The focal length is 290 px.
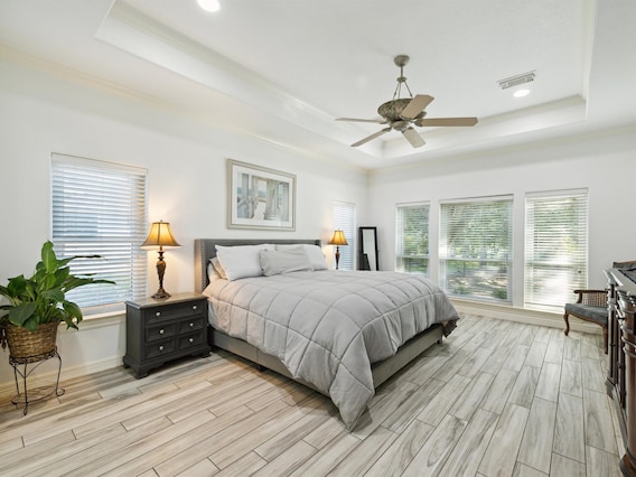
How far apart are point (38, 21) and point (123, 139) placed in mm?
1051

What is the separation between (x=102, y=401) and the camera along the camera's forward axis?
2353 millimetres

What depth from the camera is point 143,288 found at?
3.21m

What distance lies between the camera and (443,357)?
3076 mm

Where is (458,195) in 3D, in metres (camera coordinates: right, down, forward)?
(2.46, -0.75, 5.00)

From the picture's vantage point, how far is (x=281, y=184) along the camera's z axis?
4.60 m

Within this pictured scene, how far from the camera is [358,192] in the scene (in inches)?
241

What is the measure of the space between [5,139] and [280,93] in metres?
2.54

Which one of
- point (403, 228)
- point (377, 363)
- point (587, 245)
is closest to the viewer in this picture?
point (377, 363)

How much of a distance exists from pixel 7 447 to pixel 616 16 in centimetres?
472

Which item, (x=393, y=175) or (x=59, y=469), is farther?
(x=393, y=175)

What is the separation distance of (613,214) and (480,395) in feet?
10.8

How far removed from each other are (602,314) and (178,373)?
14.7 feet

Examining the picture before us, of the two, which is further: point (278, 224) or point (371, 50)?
point (278, 224)

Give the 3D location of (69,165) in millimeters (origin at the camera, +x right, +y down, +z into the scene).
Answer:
(-2251, -669, 2768)

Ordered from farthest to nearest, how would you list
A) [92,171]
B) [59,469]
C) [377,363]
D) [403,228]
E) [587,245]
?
[403,228] > [587,245] > [92,171] > [377,363] > [59,469]

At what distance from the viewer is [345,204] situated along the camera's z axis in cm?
580

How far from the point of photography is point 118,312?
297 cm

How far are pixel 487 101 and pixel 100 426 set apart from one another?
5062mm

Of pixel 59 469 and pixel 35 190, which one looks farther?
pixel 35 190

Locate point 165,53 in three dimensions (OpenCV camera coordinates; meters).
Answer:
(-1.34, -1.63, 2.63)

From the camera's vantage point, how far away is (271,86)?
11.3 feet

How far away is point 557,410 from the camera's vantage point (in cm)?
210
